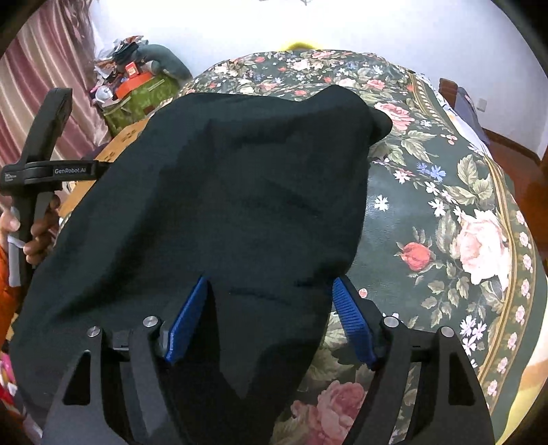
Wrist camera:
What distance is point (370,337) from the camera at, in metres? Roughly 0.06 m from the viewpoint.
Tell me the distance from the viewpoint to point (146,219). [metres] 0.13 m, roughly.
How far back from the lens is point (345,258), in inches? Approximately 4 in.
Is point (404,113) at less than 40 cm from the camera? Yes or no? yes
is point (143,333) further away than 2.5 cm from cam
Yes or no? yes
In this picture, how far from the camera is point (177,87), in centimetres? I'd say 132 cm.
